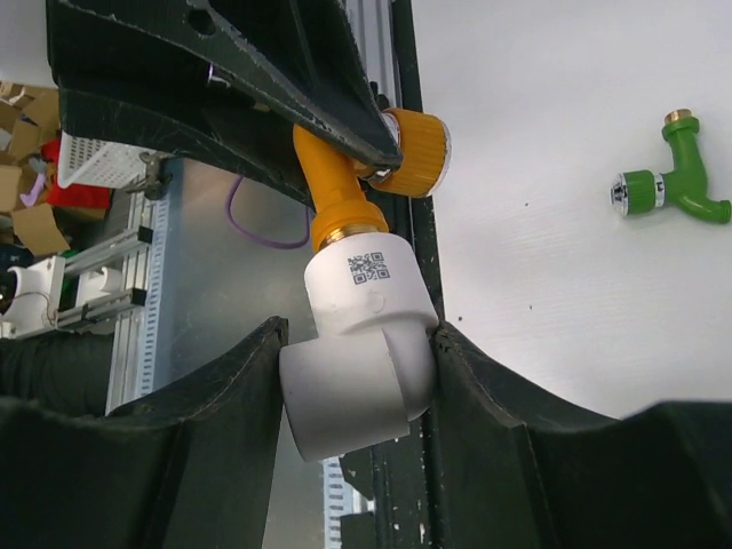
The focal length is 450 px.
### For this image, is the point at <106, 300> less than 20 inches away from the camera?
no

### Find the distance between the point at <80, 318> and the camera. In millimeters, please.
about 809 millimeters

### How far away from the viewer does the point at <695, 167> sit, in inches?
about 14.5 inches

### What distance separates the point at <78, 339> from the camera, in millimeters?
about 827 millimeters

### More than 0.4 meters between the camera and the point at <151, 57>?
no

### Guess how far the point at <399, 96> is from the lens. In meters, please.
about 0.586 meters

